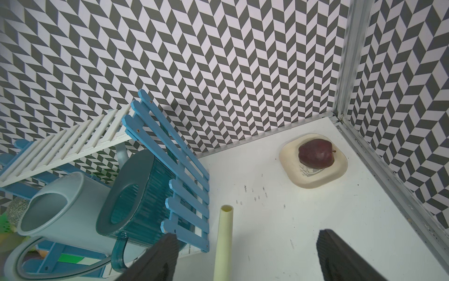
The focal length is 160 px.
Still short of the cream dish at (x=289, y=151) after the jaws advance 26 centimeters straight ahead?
Yes
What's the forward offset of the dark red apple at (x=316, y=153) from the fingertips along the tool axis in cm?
26.7
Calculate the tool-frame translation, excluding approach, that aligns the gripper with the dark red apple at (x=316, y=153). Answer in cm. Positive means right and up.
(20.0, -9.8)
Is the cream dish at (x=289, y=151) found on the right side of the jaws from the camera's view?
Yes
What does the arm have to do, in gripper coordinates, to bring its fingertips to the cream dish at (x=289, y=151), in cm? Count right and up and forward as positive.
(16.8, -13.6, 34.7)
